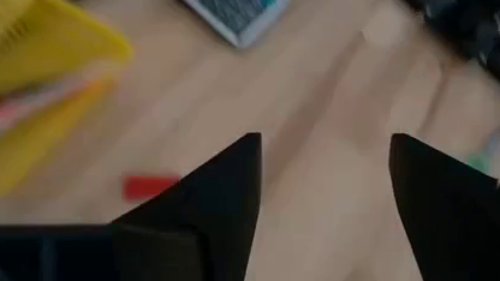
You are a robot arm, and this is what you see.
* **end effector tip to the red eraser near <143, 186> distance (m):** 0.27
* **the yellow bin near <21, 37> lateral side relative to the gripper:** left
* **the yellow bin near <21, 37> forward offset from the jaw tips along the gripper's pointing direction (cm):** 24
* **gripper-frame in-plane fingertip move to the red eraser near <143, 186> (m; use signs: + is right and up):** (-0.14, -0.14)
